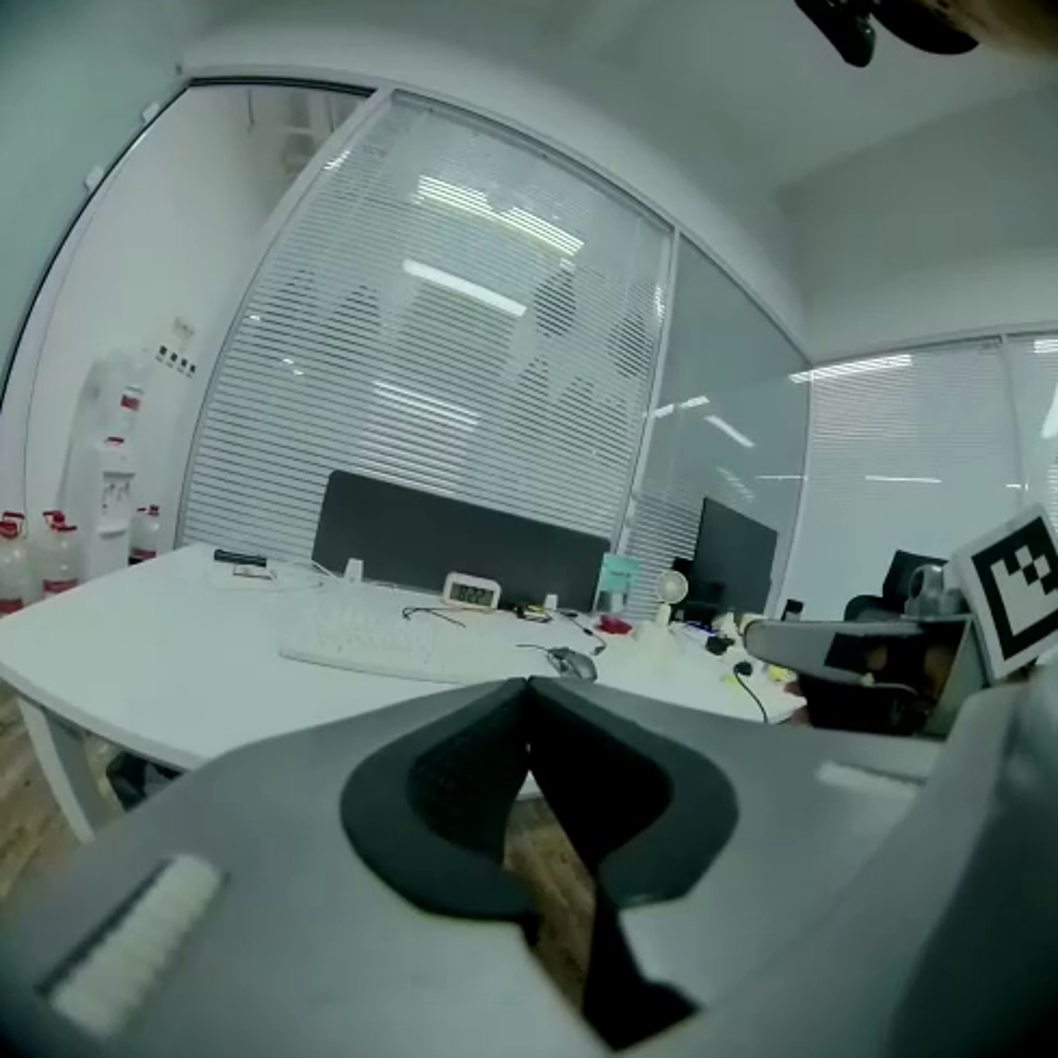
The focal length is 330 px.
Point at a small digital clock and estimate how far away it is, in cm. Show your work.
Pixel: (461, 589)
Opposite edges: (443, 585), (498, 599)
Span in the image = √((498 − 443)² + (599 − 585)²) = 57 px
Real span ≈ 13.8 cm
Distance = focal length × real span / span in the image = 330 × 13.8 / 57 = 79.9 cm
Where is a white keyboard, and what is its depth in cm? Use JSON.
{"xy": [355, 630], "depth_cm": 43.9}
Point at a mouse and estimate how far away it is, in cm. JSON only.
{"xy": [567, 663], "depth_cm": 54.6}
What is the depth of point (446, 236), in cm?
76.9
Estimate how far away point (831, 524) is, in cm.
148.6
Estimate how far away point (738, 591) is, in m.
1.160
